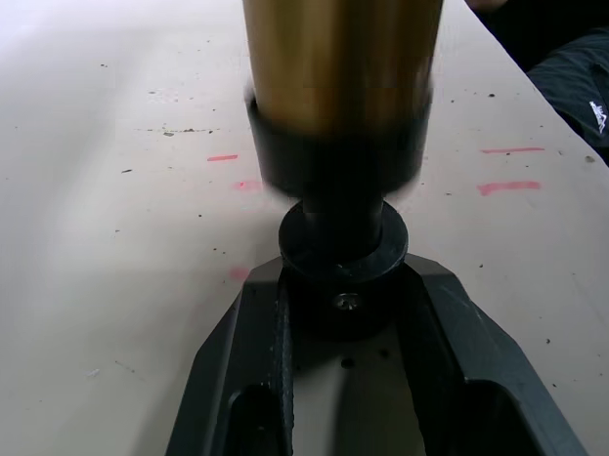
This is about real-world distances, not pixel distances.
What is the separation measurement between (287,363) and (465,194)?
86 millimetres

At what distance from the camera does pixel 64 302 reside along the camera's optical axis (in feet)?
0.338

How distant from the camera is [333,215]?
7.0cm

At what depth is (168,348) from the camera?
9.3 cm

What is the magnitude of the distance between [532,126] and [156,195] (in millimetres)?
147

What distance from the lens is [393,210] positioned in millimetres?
88

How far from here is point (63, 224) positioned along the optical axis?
0.123m

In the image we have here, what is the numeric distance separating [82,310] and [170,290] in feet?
0.076

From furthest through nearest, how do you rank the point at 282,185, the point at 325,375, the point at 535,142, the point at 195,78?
the point at 195,78
the point at 535,142
the point at 325,375
the point at 282,185

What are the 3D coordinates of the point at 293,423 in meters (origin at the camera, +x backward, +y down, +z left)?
(-0.078, 0.040, 0.002)

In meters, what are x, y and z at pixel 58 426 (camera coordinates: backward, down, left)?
(-0.082, 0.043, 0.053)

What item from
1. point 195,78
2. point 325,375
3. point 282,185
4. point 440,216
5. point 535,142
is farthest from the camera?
point 195,78

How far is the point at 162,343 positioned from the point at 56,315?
3.2 cm

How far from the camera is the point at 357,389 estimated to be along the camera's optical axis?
3.37 inches

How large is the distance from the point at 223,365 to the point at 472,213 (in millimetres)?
92

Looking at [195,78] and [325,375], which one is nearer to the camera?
[325,375]

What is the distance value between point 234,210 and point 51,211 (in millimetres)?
62

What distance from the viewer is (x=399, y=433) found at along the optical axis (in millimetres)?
79

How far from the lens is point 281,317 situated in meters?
0.072

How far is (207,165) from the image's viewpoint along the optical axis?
0.141 metres

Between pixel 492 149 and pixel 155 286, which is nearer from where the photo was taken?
pixel 155 286

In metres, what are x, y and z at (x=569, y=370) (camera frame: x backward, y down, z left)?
(-0.086, 0.032, -0.059)

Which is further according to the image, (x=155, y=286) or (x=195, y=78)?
(x=195, y=78)
